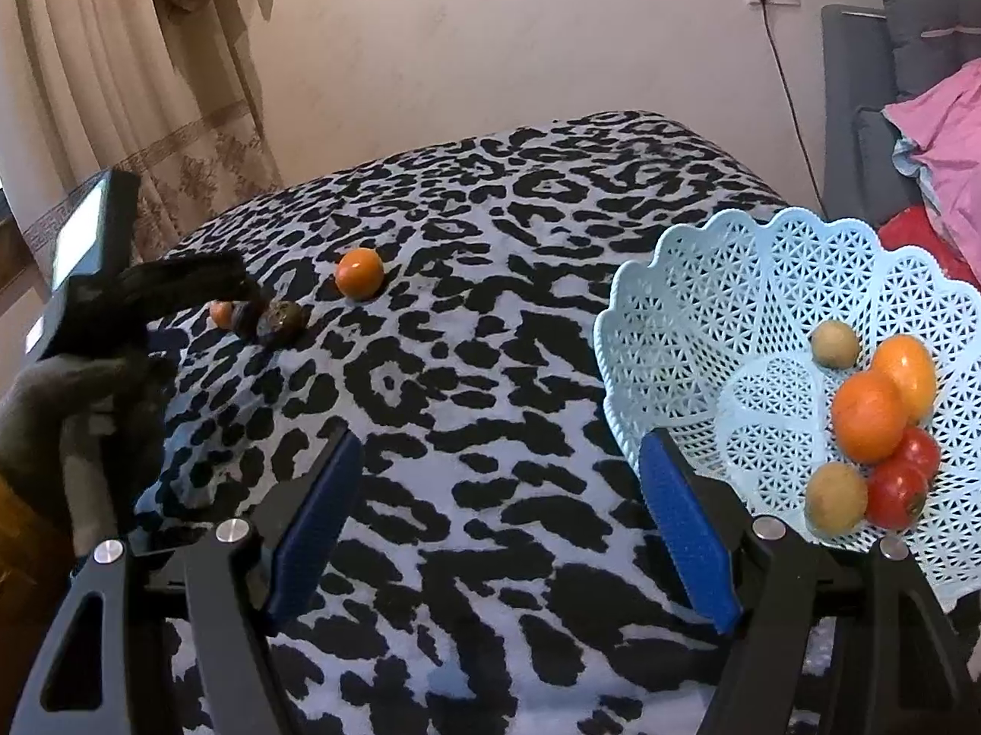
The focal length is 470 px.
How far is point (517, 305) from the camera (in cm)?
29.8
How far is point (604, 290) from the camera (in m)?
0.293
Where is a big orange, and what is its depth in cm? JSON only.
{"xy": [866, 409], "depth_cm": 14.0}
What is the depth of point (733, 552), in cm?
6.9
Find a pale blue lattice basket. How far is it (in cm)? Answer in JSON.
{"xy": [701, 337], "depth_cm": 21.8}
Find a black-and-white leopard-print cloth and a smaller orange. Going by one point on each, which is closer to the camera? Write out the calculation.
Black-and-white leopard-print cloth: at (503, 639), depth ≈ 13.7 cm
Smaller orange: at (359, 272), depth ≈ 33.7 cm
Comparison: 13.7 < 33.7
Closer: black-and-white leopard-print cloth
